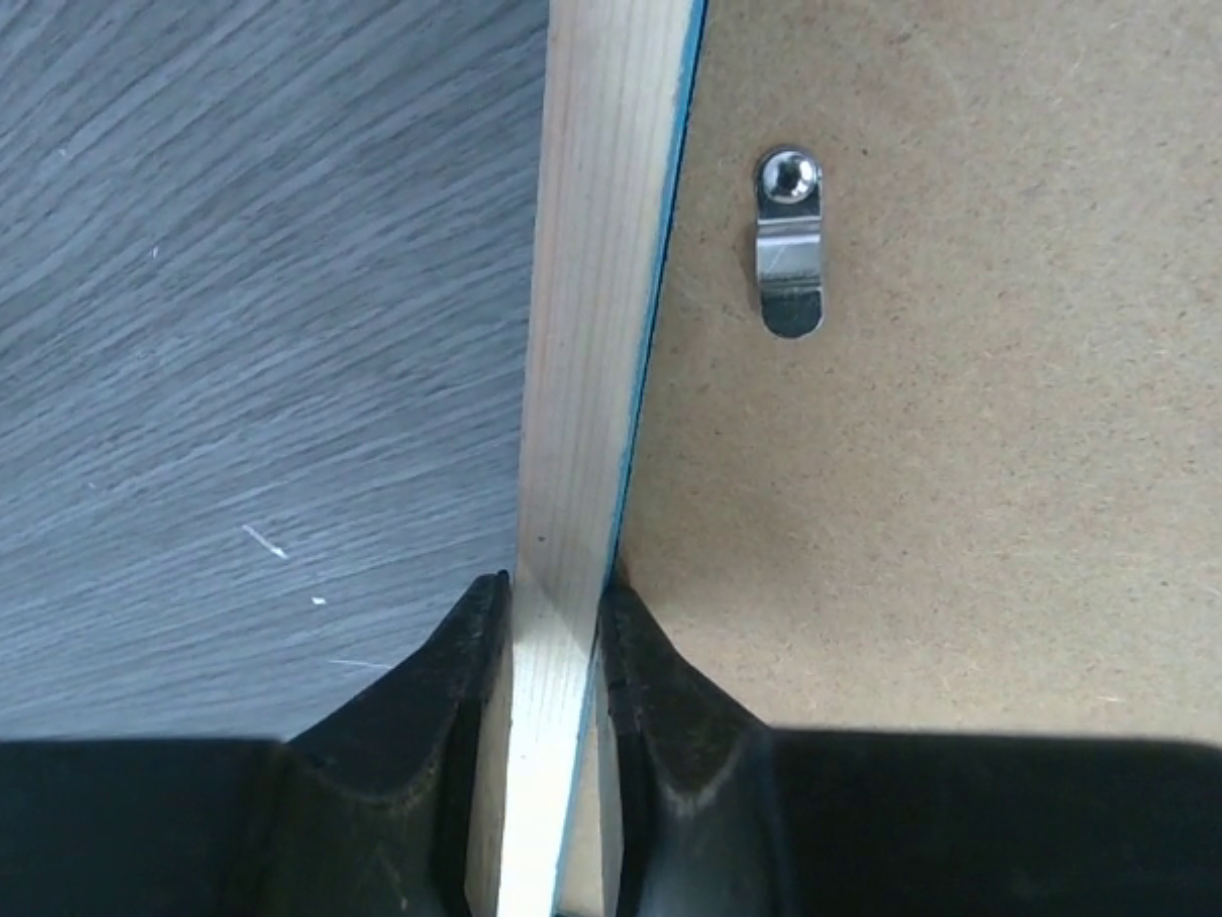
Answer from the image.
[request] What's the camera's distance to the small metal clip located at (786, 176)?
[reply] approx. 11.0 cm
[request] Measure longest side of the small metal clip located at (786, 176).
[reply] approx. 2.5 cm
